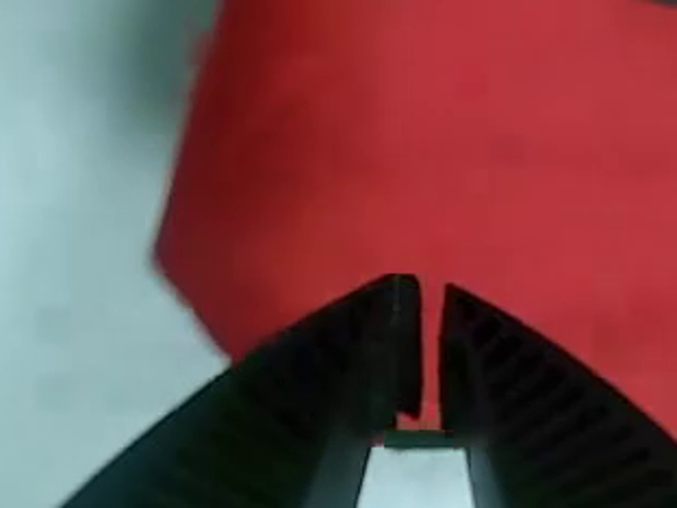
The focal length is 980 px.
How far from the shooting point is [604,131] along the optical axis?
18.0cm

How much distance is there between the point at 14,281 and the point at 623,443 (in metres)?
0.188

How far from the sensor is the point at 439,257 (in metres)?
0.174

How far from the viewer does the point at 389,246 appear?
0.565 ft

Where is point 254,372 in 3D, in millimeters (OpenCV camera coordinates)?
(-9, 13, 117)

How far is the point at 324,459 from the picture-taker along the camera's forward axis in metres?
0.102

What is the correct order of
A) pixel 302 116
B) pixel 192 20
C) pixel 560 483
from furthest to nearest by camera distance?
pixel 192 20
pixel 302 116
pixel 560 483

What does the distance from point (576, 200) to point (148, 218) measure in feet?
0.377

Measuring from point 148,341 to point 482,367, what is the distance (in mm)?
153

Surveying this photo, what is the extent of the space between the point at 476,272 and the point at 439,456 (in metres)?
0.097

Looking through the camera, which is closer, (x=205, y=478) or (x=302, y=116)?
(x=205, y=478)

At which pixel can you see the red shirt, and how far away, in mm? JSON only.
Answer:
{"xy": [671, 85], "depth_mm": 181}

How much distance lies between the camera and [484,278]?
176 millimetres

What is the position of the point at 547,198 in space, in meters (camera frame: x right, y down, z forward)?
(0.039, -0.010, 0.178)

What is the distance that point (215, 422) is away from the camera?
0.107m

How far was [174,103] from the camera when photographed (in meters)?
0.246

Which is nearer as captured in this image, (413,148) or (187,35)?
(413,148)

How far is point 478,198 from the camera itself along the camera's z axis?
0.175m
